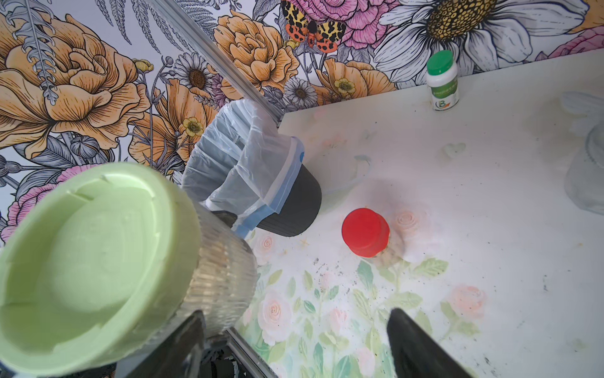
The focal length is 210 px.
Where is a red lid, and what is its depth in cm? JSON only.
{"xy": [366, 230], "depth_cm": 32.5}
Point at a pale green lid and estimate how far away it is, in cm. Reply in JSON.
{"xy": [99, 256], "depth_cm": 9.2}
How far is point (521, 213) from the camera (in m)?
0.323
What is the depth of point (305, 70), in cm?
62.1
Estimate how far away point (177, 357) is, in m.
0.070
